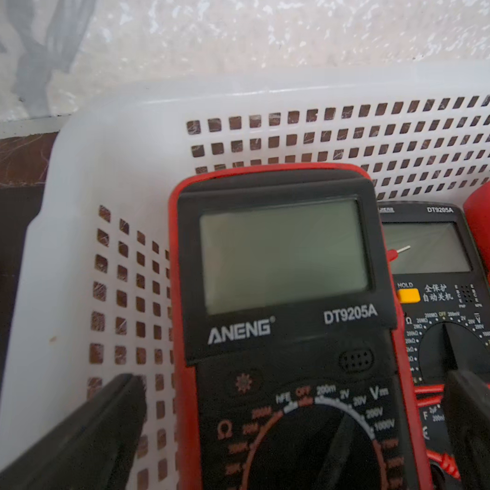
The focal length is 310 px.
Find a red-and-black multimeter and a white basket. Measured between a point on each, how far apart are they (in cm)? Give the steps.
Red-and-black multimeter: at (299, 413), depth ≈ 10.4 cm
White basket: at (439, 125), depth ≈ 20.1 cm
Difference across the image ≈ 14.7 cm
Depth difference = 20.1 - 10.4 = 9.7 cm
Distance = √(difference across the image² + depth difference²) = √(14.7² + 9.7²) = 17.6 cm
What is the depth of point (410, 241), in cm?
20.9
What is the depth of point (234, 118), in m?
0.159
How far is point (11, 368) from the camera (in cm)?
9.1
